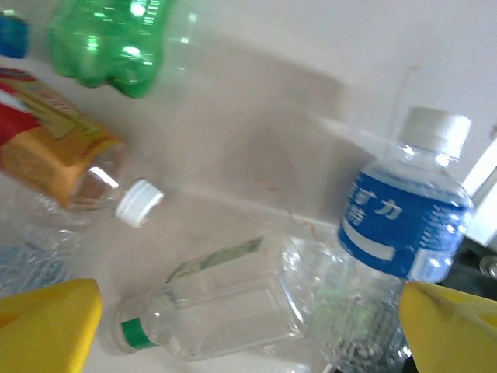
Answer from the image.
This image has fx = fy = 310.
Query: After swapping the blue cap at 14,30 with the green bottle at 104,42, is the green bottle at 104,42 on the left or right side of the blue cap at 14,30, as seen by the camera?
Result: left
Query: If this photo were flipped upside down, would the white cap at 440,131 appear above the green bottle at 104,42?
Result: yes
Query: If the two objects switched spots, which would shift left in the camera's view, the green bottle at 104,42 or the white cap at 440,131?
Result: the white cap
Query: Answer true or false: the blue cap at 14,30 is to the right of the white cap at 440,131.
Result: false
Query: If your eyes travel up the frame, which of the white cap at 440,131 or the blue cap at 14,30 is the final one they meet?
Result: the blue cap
